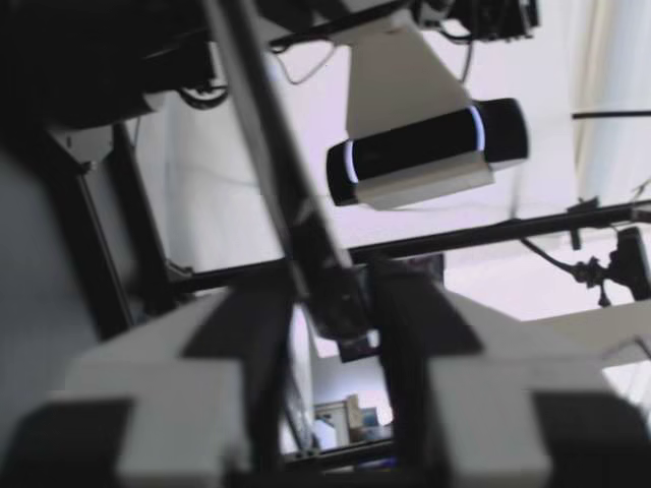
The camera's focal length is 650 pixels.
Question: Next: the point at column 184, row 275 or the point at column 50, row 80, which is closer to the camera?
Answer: That would be the point at column 50, row 80.

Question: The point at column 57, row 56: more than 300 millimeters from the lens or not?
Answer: Yes

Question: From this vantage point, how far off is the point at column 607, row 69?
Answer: Roughly 1248 millimeters from the viewpoint.

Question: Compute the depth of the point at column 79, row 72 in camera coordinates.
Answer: It's 532 millimeters away.

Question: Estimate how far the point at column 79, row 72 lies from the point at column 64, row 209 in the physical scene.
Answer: Around 135 millimeters, point to point.

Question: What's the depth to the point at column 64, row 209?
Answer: The point at column 64, row 209 sits about 599 millimeters away.

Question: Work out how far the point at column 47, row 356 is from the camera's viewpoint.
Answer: Estimated at 525 millimeters.

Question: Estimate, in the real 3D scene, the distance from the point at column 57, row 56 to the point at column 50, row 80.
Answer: It comes to 22 millimeters.

